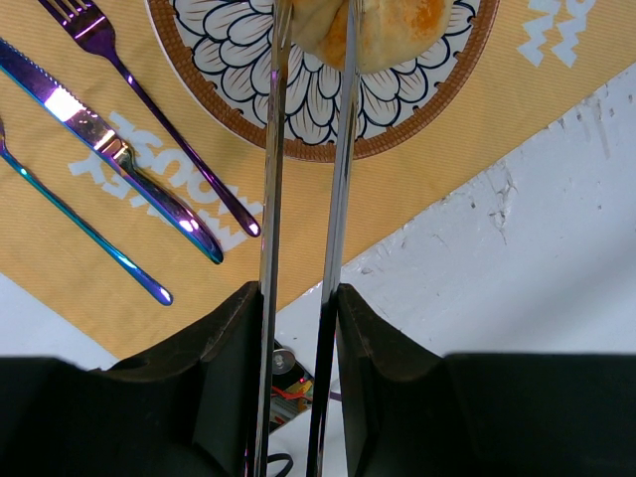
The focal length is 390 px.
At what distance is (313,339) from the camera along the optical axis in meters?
0.37

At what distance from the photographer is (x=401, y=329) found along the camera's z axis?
0.38 m

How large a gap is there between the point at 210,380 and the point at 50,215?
25.5 cm

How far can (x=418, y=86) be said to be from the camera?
0.26 metres

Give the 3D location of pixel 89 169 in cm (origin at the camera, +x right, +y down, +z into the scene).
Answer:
(-15.2, -5.1, 26.1)

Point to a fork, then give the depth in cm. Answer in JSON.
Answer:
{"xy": [165, 123], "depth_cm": 25.8}

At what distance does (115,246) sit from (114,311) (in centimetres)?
5.8

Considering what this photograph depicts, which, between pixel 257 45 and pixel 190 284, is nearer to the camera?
pixel 257 45

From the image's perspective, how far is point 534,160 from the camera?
32.8 cm

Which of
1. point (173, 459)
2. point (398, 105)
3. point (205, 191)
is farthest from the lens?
point (205, 191)

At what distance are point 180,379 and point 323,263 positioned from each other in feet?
0.89

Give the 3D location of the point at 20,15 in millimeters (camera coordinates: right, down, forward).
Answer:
(-167, -130, 219)

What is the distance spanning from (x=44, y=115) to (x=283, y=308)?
0.22m

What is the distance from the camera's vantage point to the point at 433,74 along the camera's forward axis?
10.15 inches

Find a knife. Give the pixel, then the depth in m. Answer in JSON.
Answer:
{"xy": [110, 149], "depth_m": 0.258}

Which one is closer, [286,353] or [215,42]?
[215,42]

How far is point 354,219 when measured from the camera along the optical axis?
318 mm

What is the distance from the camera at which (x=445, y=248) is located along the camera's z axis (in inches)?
13.80

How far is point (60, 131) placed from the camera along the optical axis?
0.812 ft
